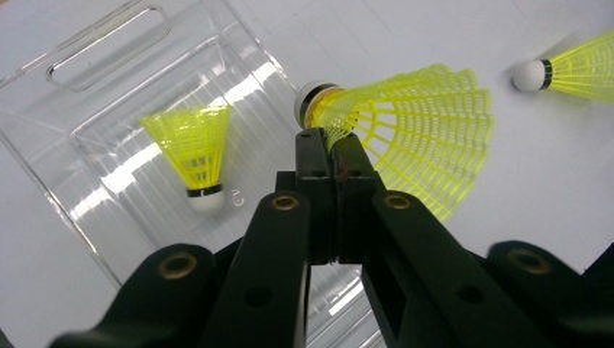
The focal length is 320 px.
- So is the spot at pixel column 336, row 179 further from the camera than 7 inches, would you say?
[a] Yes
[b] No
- [b] No
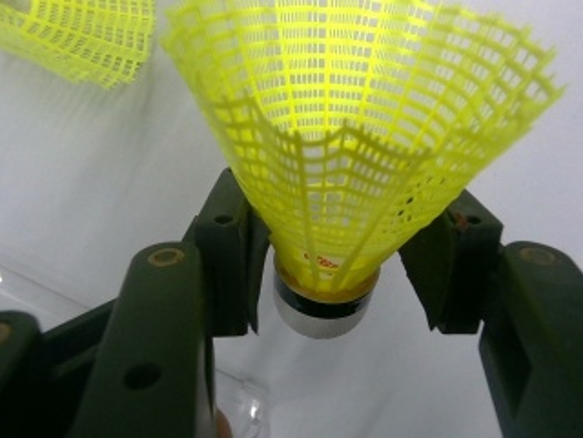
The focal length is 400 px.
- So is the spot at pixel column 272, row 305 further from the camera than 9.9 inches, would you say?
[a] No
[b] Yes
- [a] No
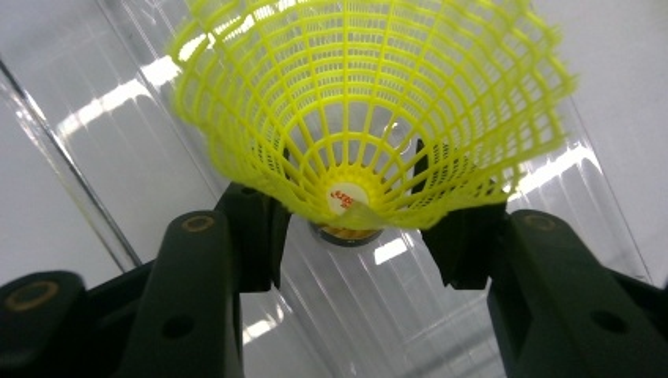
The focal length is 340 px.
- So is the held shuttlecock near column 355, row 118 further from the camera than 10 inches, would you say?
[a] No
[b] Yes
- [a] No
